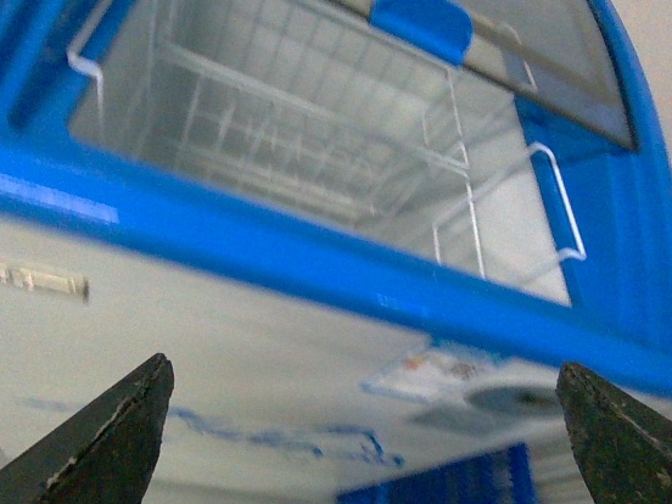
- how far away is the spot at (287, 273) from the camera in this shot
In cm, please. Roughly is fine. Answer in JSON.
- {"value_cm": 21}
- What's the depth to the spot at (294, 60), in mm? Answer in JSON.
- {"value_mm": 614}
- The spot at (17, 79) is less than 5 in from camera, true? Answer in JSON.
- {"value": false}
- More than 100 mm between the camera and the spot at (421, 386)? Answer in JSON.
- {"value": true}
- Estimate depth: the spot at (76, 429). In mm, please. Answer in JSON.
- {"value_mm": 72}
